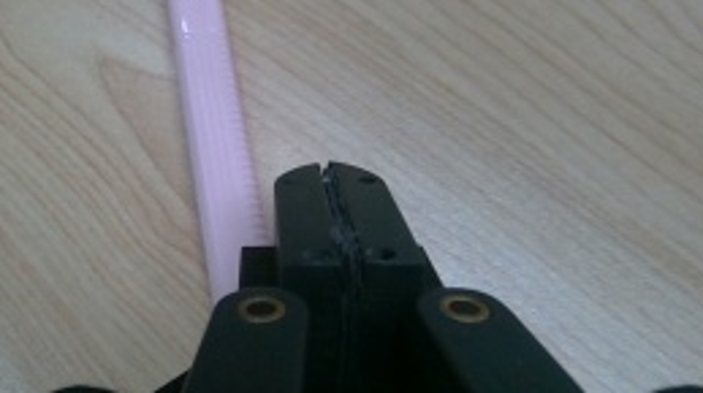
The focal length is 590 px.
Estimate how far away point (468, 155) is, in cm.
12.6
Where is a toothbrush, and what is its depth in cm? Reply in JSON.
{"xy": [232, 220], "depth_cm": 12.1}
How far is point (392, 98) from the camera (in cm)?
13.1
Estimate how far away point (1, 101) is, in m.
0.136
